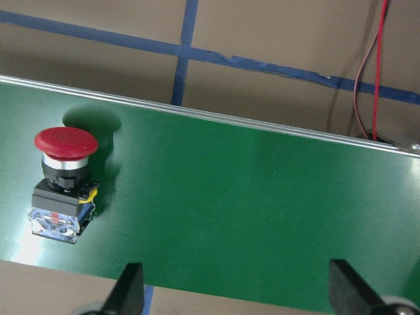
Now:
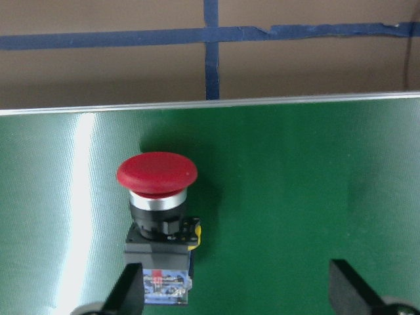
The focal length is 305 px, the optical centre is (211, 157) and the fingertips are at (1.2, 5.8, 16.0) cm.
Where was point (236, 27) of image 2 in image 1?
[204, 50]
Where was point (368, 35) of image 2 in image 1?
[305, 80]
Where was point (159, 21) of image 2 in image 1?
[145, 32]
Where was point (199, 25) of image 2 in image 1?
[175, 42]
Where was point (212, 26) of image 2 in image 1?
[186, 45]
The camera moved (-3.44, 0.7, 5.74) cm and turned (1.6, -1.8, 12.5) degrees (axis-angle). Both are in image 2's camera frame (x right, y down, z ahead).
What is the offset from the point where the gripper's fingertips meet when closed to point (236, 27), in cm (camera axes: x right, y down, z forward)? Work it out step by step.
Same point in image 1: (204, 50)
Lens distortion: small
Without the rotation = (204, 50) rotated by (-1.6, 1.8, -12.5) degrees = (192, 63)
Disparity in x = 192 - 236 = -44 px
Pixels from centre = 192 - 211 = -19 px
Depth = (focal length * move right - pixels from centre * move ahead) / disparity = (305 * (-3.44) - (-19) * 5.74) / (-44) = (-1049.2 - (-109.06)) / (-44) = -940.14 / (-44) = 21.4 cm
Right of the camera = (x - centre x) * depth / focal length = (236 - 211) * 21.4 / 305 = 1.8 cm
Down from the camera = (y - centre y) * depth / focal length = (27 - 157) * 21.4 / 305 = -9.1 cm
From the fingertips = (right, down, depth) - fingertips = (1.8, -9.1, 21.4) - (1.2, 5.8, 16.0) = (0.6, -14.9, 5.4) cm
Between the fingers? no
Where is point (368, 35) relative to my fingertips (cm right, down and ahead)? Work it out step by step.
Same point in image 1: (305, 80)
Lens distortion: small
Without the rotation = (305, 80) rotated by (-1.6, 1.8, -12.5) degrees = (297, 69)
Disparity in x = 297 - 368 = -71 px
Pixels from centre = 297 - 211 = 86 px
Depth = (focal length * move right - pixels from centre * move ahead) / disparity = (305 * (-3.44) - 86 * 5.74) / (-71) = (-1049.2 - 493.64) / (-71) = -1542.84 / (-71) = 21.7 cm
Right of the camera = (x - centre x) * depth / focal length = (368 - 211) * 21.7 / 305 = 11.2 cm
Down from the camera = (y - centre y) * depth / focal length = (35 - 157) * 21.7 / 305 = -8.7 cm
From the fingertips = (right, down, depth) - fingertips = (11.2, -8.7, 21.7) - (1.2, 5.8, 16.0) = (10.0, -14.5, 5.7) cm
Between the fingers? no
